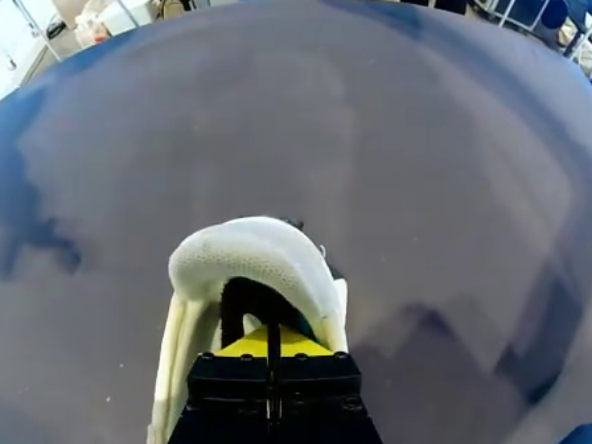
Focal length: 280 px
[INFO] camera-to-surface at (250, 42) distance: 25.8 centimeters.
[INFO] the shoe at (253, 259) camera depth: 6.6 centimeters.
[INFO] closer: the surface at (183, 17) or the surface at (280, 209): The surface at (280, 209).
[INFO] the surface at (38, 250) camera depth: 18.3 centimeters.
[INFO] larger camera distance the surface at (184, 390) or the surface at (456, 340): The surface at (456, 340).
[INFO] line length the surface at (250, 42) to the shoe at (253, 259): 28.3 centimeters.
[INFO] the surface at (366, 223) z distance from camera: 19.4 centimeters.
